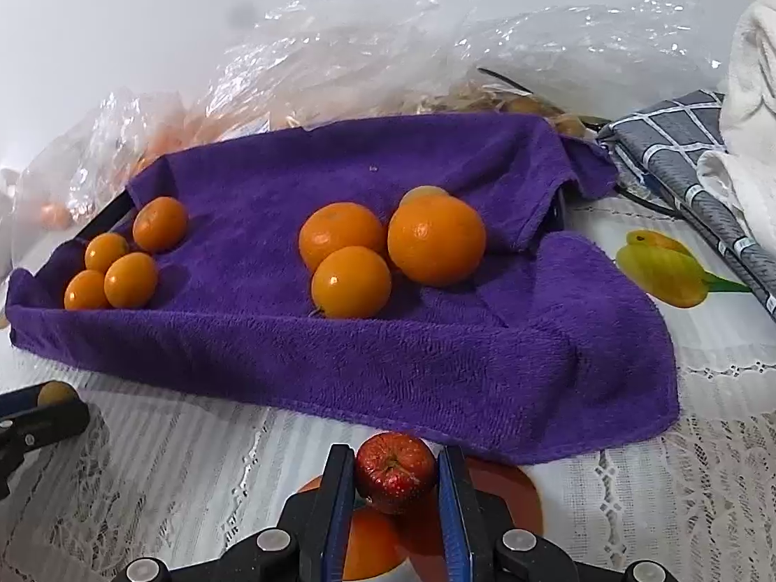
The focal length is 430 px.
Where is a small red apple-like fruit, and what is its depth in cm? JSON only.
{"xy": [396, 471], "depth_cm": 10.8}
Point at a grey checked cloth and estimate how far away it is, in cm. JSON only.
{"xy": [688, 126], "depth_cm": 20.7}
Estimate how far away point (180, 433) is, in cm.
16.1
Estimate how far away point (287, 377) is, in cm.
15.0
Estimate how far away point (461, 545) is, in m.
0.078
